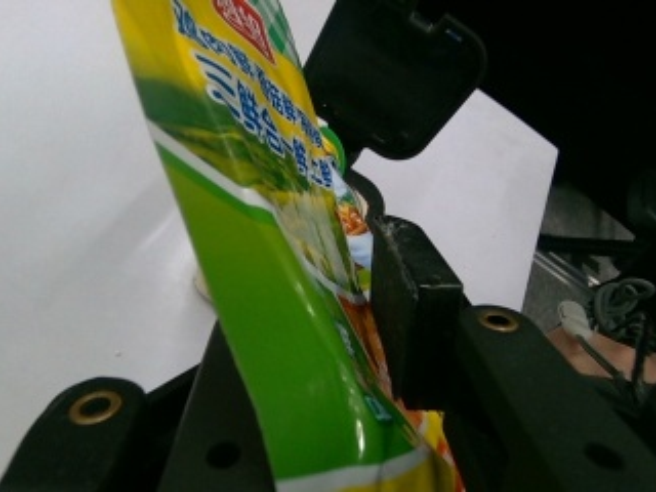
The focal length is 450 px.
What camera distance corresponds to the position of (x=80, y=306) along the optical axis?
0.751 feet

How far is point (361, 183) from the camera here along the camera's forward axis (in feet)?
0.775

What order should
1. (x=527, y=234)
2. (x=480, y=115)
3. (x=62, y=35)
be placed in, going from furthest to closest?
(x=480, y=115) > (x=527, y=234) > (x=62, y=35)

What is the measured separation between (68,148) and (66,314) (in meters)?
0.107

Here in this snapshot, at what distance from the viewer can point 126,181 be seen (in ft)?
0.890

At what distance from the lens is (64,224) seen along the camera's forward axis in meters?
0.244

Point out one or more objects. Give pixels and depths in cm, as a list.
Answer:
- bag (267, 267): 5.7 cm

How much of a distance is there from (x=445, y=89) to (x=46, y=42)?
10.64 inches

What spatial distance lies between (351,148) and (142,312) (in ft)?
0.479

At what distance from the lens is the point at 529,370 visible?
6.4 centimetres

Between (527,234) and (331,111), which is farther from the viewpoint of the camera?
(527,234)

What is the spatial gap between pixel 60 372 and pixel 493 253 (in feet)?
1.052

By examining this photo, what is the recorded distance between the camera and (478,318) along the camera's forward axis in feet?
0.250

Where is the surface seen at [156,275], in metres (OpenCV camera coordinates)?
(-0.100, 0.017, 0.254)

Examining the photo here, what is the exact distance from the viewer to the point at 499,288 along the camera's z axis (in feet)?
1.190

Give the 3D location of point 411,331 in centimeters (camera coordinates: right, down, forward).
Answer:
(1.4, 1.5, 7.7)

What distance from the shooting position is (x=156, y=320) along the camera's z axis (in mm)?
242

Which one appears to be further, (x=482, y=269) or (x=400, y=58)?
(x=482, y=269)
